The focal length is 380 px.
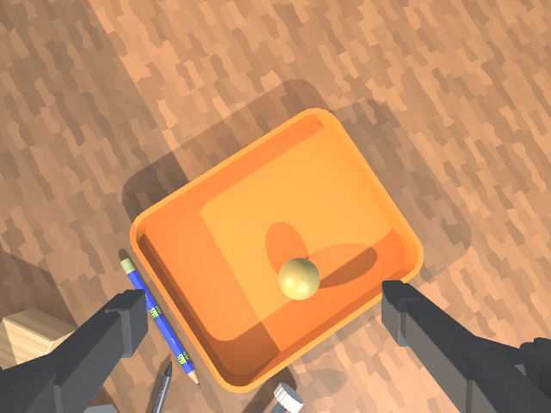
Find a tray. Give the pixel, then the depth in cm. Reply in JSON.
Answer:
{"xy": [266, 225], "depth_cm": 38.6}

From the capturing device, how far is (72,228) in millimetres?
379

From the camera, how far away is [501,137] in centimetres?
41.1

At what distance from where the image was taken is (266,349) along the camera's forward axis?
0.375 metres

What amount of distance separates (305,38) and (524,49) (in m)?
0.245

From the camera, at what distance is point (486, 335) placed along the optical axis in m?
0.391

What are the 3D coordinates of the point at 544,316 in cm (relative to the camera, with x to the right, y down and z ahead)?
(28.1, 11.5, 39.6)

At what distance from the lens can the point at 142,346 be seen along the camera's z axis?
1.222ft

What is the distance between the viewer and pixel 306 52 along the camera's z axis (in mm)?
407

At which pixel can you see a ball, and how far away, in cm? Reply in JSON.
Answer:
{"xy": [299, 279], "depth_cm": 34.4}

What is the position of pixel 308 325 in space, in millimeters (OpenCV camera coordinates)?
(33, 119, 379)

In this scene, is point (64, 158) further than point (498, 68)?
No

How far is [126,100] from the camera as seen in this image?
39.3cm

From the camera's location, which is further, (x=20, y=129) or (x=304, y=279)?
(x=20, y=129)

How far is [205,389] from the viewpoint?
37.2cm

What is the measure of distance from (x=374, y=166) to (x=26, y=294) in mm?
373

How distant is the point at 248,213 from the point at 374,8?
265mm

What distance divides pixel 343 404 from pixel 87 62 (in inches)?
17.20

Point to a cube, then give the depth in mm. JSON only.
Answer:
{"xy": [30, 336], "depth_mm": 323}

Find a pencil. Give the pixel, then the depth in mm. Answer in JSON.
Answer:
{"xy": [160, 321], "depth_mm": 367}
